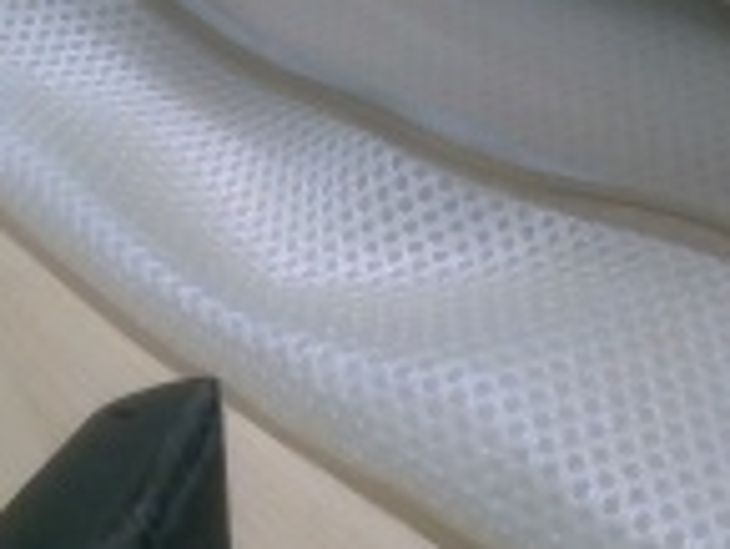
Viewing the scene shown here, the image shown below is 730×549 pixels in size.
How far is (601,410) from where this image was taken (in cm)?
17.0

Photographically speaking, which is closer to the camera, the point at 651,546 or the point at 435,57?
the point at 651,546

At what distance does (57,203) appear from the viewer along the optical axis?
22.2cm

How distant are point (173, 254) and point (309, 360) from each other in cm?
3.7

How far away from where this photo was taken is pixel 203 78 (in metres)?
0.241

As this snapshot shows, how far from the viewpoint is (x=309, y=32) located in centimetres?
23.9

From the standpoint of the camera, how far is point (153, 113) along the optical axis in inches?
9.34

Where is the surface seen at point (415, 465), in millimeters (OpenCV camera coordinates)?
(9, 31, 177)

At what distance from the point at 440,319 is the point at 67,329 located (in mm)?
76

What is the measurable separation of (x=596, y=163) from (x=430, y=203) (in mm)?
32

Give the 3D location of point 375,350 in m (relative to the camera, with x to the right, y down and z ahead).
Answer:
(0.002, 0.013, 0.186)

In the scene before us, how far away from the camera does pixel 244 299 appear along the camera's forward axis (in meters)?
0.200

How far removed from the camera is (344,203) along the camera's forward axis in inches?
8.13

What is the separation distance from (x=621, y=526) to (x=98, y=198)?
0.392 feet

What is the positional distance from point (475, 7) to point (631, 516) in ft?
0.388

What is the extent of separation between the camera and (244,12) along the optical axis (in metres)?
0.246

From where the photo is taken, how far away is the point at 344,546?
177 millimetres

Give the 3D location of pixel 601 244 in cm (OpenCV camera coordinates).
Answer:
(4.2, -0.5, 19.3)

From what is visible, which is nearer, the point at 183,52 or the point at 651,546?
the point at 651,546

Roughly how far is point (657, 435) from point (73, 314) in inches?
4.56

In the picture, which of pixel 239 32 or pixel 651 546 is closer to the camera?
pixel 651 546
